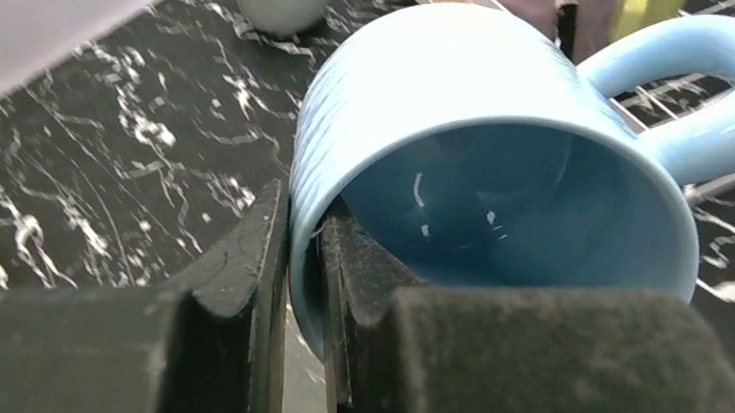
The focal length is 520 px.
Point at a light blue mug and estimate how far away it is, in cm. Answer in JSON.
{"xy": [476, 152], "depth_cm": 19.3}
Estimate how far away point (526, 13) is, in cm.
35.2
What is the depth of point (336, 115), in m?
0.14
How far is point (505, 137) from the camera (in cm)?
18.7
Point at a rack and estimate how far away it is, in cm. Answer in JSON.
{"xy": [659, 101], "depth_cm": 42.5}
